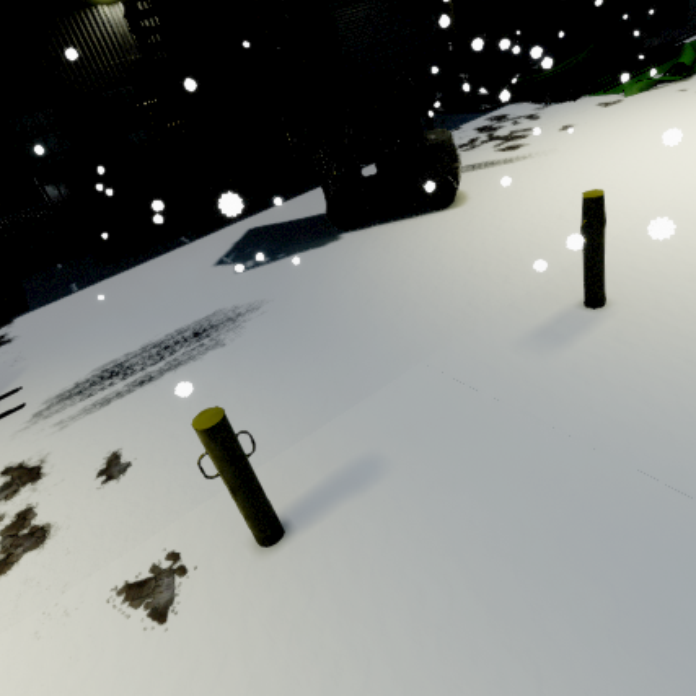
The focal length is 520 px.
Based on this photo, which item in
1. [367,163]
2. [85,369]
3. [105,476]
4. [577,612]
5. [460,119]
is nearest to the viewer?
[577,612]

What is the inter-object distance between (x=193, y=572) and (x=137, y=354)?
4.55 m

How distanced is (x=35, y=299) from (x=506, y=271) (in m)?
9.85

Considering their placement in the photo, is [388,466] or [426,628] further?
[388,466]

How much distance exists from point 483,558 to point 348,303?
4.48m

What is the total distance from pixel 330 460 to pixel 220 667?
1710 millimetres

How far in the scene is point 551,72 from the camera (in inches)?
639

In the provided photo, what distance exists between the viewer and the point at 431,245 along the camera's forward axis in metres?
8.16

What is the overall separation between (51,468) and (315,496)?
3.35 m

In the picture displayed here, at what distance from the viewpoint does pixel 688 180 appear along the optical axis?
25.3ft

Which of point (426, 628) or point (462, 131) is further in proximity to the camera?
point (462, 131)

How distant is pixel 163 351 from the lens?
746 cm

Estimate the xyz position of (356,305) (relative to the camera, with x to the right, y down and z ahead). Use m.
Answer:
(0.12, -0.57, 7.08)

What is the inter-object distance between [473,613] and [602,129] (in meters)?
11.3

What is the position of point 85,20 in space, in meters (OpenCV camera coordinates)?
(-7.17, -8.98, 14.80)

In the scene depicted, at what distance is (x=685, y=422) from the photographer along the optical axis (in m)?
3.69

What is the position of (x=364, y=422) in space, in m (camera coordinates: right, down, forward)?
(0.15, 0.68, 4.67)

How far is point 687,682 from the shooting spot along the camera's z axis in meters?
2.39

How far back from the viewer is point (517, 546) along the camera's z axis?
10.6ft

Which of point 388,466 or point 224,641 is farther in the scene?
point 388,466

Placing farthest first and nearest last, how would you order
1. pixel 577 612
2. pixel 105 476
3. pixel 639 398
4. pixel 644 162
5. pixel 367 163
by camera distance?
pixel 367 163 > pixel 644 162 > pixel 105 476 > pixel 639 398 > pixel 577 612

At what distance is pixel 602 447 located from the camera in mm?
3715

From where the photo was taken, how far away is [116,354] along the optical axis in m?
7.80
